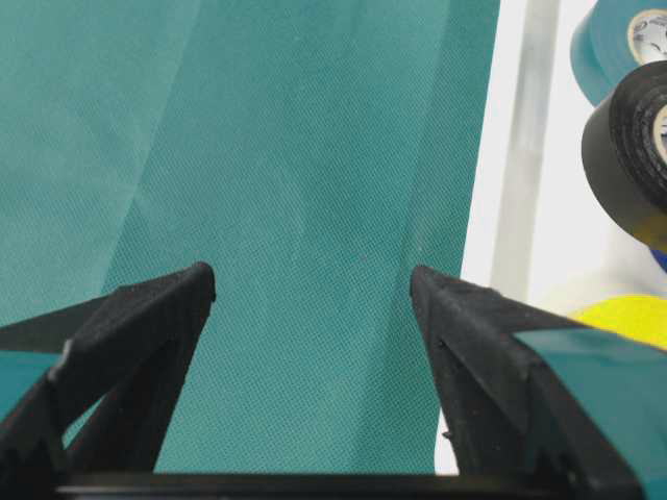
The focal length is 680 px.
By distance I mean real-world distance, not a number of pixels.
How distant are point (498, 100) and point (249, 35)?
11.0cm

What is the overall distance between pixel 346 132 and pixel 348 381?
104mm

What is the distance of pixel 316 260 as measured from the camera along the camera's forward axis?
26.6cm

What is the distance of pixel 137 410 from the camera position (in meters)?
0.123

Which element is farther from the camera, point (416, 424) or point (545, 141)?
point (545, 141)

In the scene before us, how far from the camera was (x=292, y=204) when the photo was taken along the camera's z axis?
0.890 ft

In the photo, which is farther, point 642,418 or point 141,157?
point 141,157

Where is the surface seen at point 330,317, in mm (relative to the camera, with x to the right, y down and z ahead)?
(0, 22, 261)

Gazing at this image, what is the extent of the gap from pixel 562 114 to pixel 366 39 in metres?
0.094

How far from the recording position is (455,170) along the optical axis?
288mm

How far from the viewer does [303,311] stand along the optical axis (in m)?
0.260

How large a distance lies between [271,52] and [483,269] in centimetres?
13.4

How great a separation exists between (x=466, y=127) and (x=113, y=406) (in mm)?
216

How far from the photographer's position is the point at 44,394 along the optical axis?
80 mm

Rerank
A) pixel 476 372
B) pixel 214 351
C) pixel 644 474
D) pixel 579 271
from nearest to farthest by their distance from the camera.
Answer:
pixel 644 474, pixel 476 372, pixel 214 351, pixel 579 271

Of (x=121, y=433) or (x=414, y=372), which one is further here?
(x=414, y=372)

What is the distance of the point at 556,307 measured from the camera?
0.905 ft

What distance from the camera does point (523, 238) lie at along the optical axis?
28.2 cm

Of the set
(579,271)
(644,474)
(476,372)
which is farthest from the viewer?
(579,271)

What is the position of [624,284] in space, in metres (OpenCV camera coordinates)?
(0.124, 0.010, 0.284)

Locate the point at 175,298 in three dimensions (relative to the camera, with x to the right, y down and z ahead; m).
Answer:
(-0.029, 0.007, 0.128)

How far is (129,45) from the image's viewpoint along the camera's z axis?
27.9 centimetres

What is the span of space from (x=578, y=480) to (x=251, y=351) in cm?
18.3
